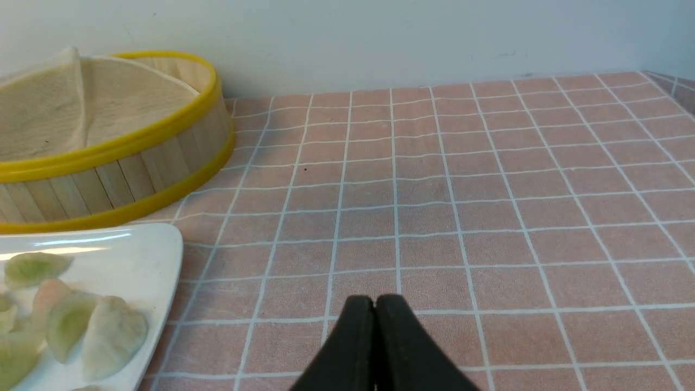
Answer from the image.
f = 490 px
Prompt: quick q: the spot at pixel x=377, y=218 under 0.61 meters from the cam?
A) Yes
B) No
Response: A

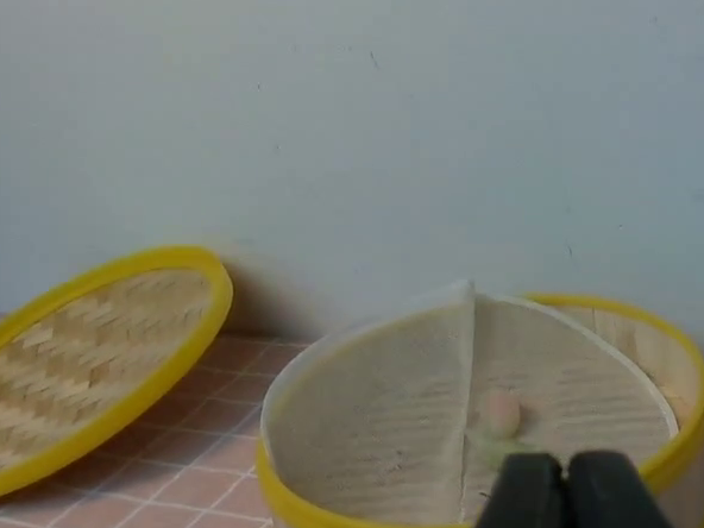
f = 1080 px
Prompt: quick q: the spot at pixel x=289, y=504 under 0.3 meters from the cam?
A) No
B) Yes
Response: A

